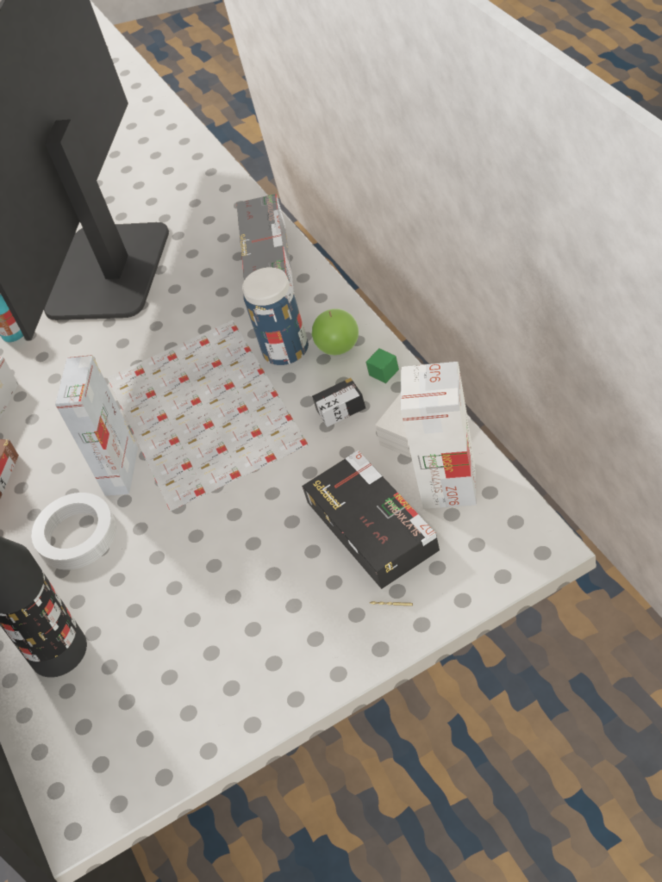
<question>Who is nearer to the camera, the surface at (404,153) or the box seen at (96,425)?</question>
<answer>the box seen at (96,425)</answer>
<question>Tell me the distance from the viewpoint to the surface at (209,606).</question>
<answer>1.57 metres</answer>
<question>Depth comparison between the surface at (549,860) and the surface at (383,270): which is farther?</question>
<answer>the surface at (383,270)</answer>
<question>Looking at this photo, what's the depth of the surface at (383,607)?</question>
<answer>1.52 metres</answer>
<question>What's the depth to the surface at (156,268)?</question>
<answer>2.01 metres</answer>
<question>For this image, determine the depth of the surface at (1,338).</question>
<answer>1.98 metres</answer>
